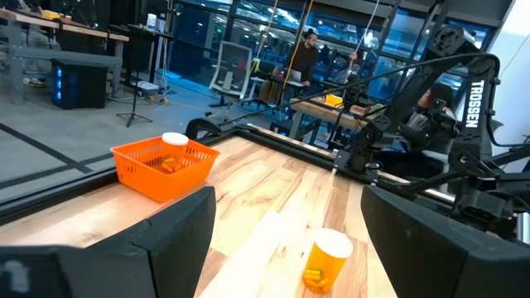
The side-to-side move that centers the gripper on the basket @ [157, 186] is one hundred sixty-nine millimetres left.
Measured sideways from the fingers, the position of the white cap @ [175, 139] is one hundred seventy-two millimetres left.
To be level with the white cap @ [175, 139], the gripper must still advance three hundred fifty-five millimetres.
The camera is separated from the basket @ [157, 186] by three hundred eighty-six millimetres.
